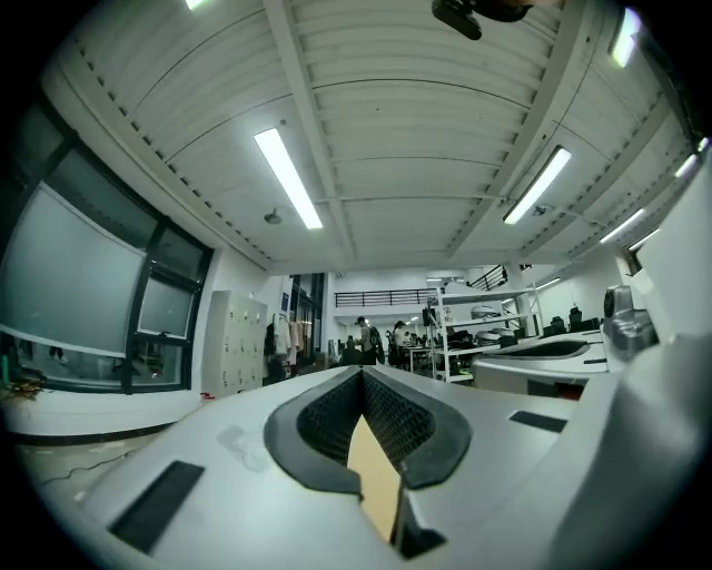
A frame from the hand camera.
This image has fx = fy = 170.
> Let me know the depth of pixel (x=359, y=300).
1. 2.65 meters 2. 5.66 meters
2. 5.66 meters
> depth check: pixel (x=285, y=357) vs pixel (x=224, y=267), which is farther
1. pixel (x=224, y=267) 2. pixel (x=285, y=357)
2. pixel (x=285, y=357)
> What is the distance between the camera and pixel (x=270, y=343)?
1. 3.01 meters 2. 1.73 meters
1. 3.01 meters
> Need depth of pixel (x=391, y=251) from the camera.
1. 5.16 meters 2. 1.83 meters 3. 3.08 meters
3. 3.08 meters
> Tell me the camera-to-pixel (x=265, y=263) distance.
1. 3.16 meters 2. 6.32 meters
1. 3.16 meters
